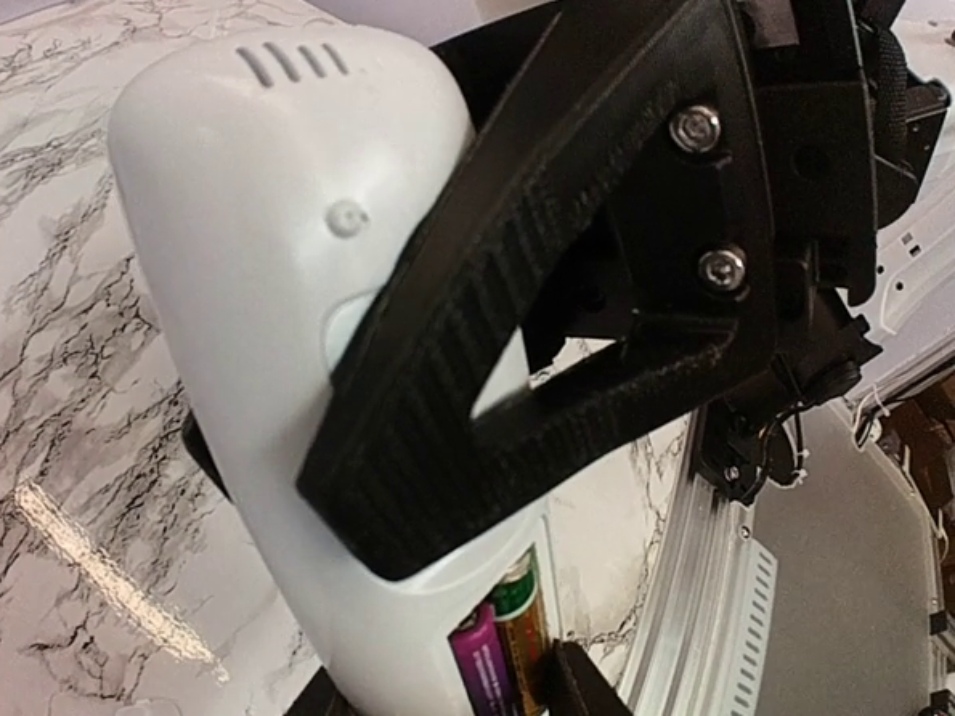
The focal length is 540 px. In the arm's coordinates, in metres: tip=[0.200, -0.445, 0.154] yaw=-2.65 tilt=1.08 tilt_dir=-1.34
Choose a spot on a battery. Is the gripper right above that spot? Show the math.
Battery: at (475, 641)
Where the gripper would land: (456, 668)
Offset right in the picture ≈ -0.010 m (measured in the arm's xy plane; from this camera angle, the point appears right of the landing spot)
Offset up in the picture ≈ 0.002 m
Picture right, in the arm's axes = (cos(yaw), sin(yaw)) = (cos(-2.65), sin(-2.65)) = (-0.882, -0.472)
Picture up, in the arm's axes = (-sin(yaw), cos(yaw)) = (0.472, -0.882)
Move = offset right × picture right + offset up × picture up = -0.010 × (-0.882, -0.472) + 0.002 × (0.472, -0.882) = (0.010, 0.003) m
Goal = tip + move = (0.200, -0.445) + (0.010, 0.003) = (0.210, -0.442) m
Distance to move = √(0.010² + 0.003²) = 0.010 m
Lined up (within 0.02 m)? 0.010 < 0.02, so yes
